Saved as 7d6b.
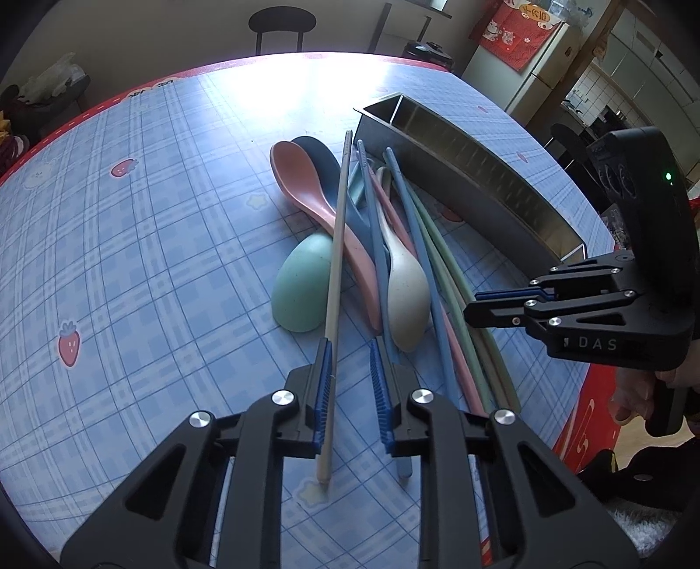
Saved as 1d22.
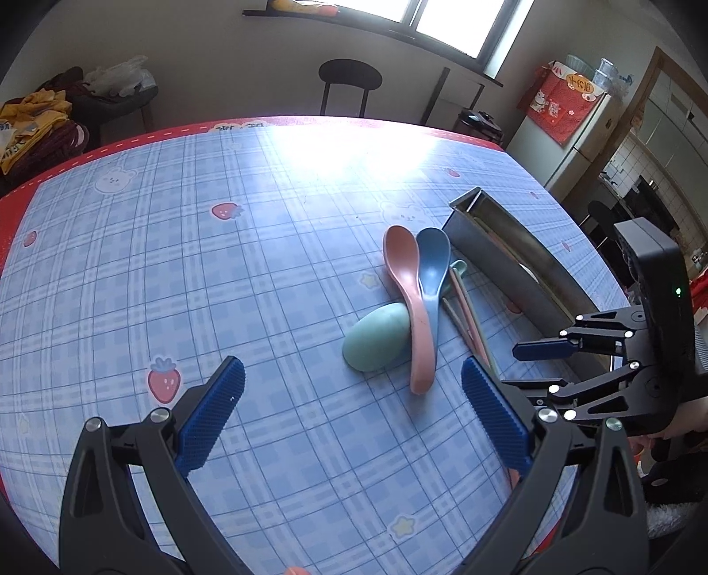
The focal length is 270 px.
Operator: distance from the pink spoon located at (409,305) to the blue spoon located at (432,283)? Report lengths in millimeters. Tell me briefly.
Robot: It comes to 40 mm.
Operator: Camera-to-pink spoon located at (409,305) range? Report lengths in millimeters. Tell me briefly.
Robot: Around 193 mm.
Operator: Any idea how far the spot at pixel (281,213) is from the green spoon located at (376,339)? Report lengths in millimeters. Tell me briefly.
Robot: My estimate is 145 mm.
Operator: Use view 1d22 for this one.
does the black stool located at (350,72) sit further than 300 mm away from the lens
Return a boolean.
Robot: True
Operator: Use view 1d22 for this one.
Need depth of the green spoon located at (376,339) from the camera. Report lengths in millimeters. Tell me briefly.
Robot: Somewhere near 177 mm.
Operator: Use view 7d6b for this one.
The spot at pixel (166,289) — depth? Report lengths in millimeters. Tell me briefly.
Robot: 135 mm from the camera.
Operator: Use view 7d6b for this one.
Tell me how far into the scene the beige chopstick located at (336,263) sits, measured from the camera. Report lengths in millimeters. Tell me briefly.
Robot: Estimated at 146 mm.
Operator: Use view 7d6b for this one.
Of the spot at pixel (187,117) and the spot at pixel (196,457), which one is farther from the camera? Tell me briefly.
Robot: The spot at pixel (187,117) is the farther one.
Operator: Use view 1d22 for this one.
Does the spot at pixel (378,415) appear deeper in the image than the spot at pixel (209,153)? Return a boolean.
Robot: False
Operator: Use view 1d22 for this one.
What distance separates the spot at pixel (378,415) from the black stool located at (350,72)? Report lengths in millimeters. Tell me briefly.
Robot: My estimate is 1067 mm.
